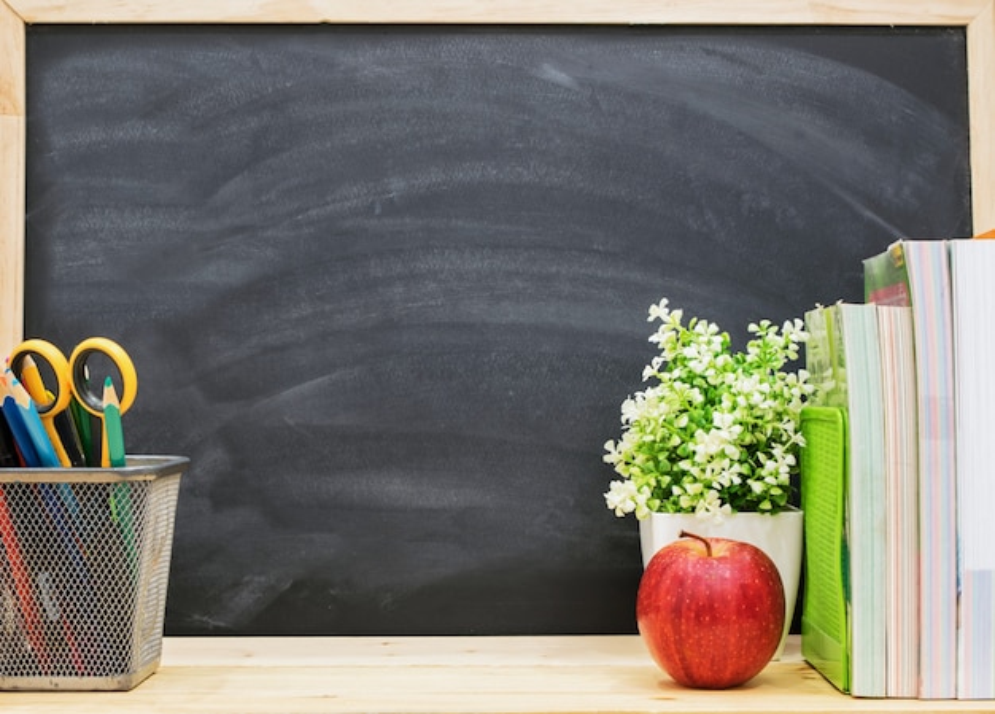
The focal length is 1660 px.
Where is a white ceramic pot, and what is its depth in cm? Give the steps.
Location: (739, 528)
Opposite edges: (641, 520), (800, 560)
Apparent size = √((800 - 641)² + (560 - 520)²) = 164 px
Physical size ≈ 9.5 cm
Depth = focal length · physical size / apparent size = 1660 · 9.5 / 164 = 96.2 cm
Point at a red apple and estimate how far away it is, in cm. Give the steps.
Location: (711, 611)
Opposite edges: (690, 533), (730, 686)
Apparent size = √((730 - 690)² + (686 - 533)²) = 158 px
Physical size ≈ 8.4 cm
Depth = focal length · physical size / apparent size = 1660 · 8.4 / 158 = 88.3 cm
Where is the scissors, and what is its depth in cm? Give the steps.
Location: (75, 395)
Opposite edges: (46, 341), (105, 466)
Apparent size = √((105 - 46)² + (466 - 341)²) = 138 px
Physical size ≈ 7.9 cm
Depth = focal length · physical size / apparent size = 1660 · 7.9 / 138 = 95.0 cm
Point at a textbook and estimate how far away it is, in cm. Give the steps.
Location: (933, 441)
Opposite edges: (914, 240), (946, 695)
Apparent size = √((946 - 914)² + (695 - 240)²) = 456 px
Physical size ≈ 24.0 cm
Depth = focal length · physical size / apparent size = 1660 · 24.0 / 456 = 87.4 cm
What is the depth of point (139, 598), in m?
0.908
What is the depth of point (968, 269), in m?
0.877
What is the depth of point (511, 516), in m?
1.064
